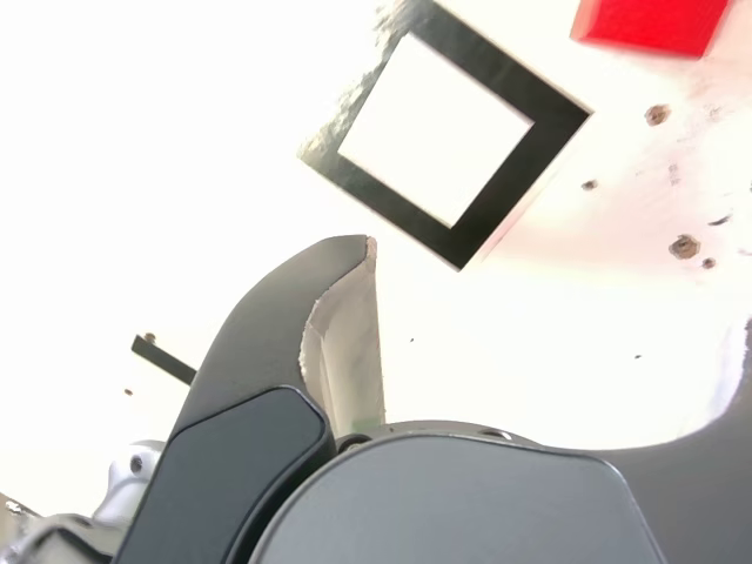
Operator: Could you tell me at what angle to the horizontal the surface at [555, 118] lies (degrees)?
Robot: 0 degrees.
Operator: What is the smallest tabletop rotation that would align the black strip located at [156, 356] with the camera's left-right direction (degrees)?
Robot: 32 degrees.
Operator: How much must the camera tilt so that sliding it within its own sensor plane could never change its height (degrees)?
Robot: 29 degrees.
